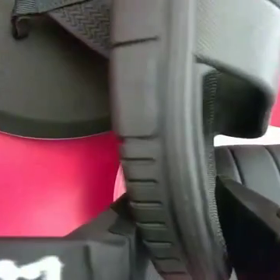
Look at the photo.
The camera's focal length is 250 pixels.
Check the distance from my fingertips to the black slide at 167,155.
0.051 m
